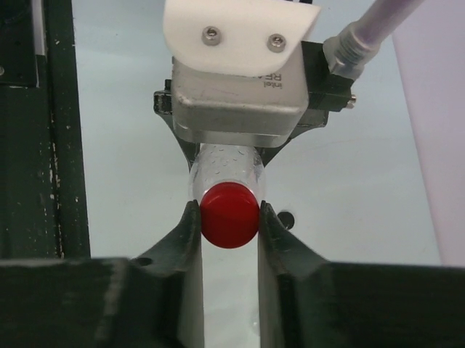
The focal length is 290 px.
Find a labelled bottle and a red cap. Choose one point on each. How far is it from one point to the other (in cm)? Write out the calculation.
Labelled bottle: pixel (227, 180), depth ≈ 15.5 cm
Red cap: pixel (229, 210), depth ≈ 14.2 cm
Difference in the image plane ≈ 1.5 cm
Depth difference = 15.5 - 14.2 = 1.3 cm
Straight-line distance = √(difference in the image plane² + depth difference²) = √(1.5² + 1.3²) = 2.0 cm
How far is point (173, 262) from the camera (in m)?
0.08
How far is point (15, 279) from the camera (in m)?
0.03
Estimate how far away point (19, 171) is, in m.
0.31
